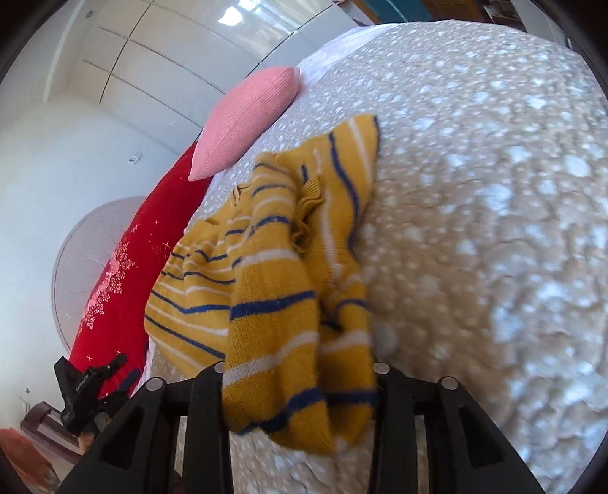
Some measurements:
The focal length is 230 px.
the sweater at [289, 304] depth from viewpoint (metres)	0.093
